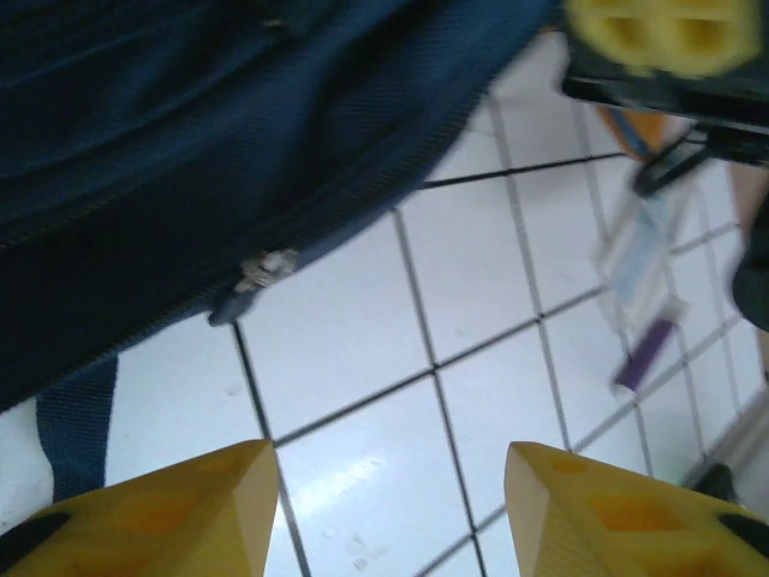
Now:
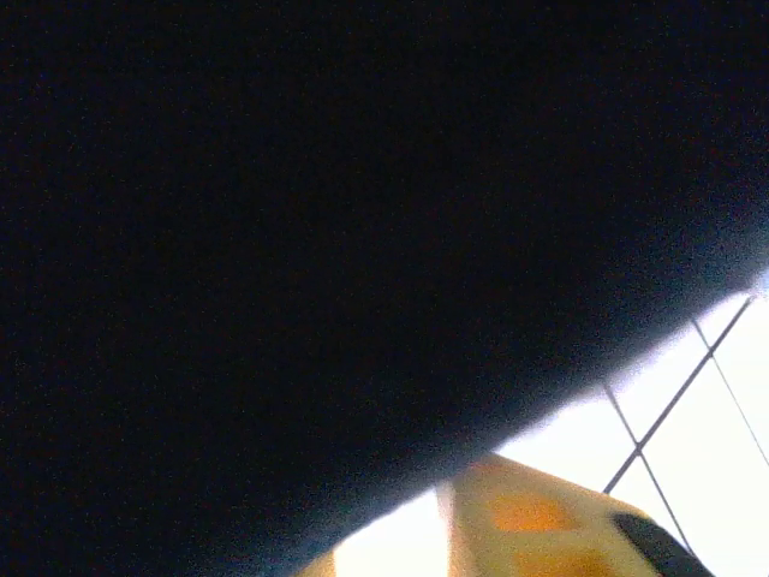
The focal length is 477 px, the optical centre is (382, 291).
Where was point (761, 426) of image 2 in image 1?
[567, 387]
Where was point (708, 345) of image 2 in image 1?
[540, 312]
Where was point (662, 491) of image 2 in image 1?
[446, 405]
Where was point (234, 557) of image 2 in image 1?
on the gripper
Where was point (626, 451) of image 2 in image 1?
[422, 367]
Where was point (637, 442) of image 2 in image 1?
[435, 364]
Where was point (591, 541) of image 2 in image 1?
on the gripper
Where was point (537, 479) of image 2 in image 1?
on the gripper
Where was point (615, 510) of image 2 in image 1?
on the gripper
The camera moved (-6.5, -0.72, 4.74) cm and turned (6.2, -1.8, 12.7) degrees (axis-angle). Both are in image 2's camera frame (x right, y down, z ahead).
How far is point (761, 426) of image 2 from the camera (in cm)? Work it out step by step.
In image 1: (567, 387)
Lens distortion: small
Without the rotation = (567, 387) rotated by (-6.2, 1.8, -12.7) degrees = (612, 396)
Parallax in x = 612 - 761 = -149 px
Pixels from centre = 612 - 382 = 230 px
Depth = (focal length · move right - pixels from centre · move ahead) / parallax = (477 · (-6.5) - 230 · 4.74) / (-149) = (-3100.5 - 1090.2) / (-149) = -4190.7 / (-149) = 28.1 cm
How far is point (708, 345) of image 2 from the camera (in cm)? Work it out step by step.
In image 1: (540, 312)
Lens distortion: small
Without the rotation = (540, 312) rotated by (-6.2, 1.8, -12.7) degrees = (564, 326)
Parallax in x = 564 - 708 = -144 px
Pixels from centre = 564 - 382 = 182 px
Depth = (focal length · move right - pixels from centre · move ahead) / parallax = (477 · (-6.5) - 182 · 4.74) / (-144) = (-3100.5 - 862.68) / (-144) = -3963.18 / (-144) = 27.5 cm
